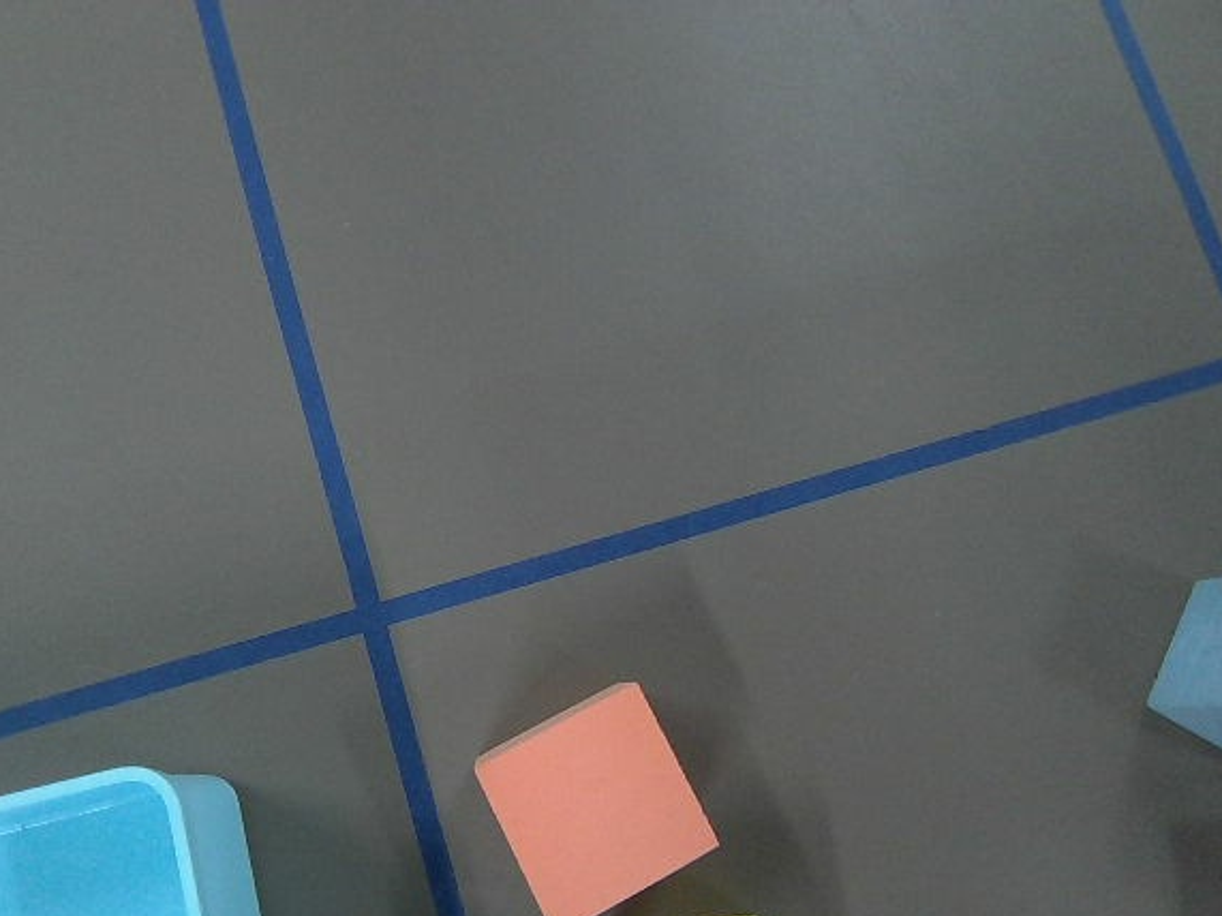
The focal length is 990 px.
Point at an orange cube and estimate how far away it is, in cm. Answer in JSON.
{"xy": [591, 797], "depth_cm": 33.1}
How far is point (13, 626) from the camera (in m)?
0.387
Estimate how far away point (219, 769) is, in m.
0.383
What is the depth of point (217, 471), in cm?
40.1
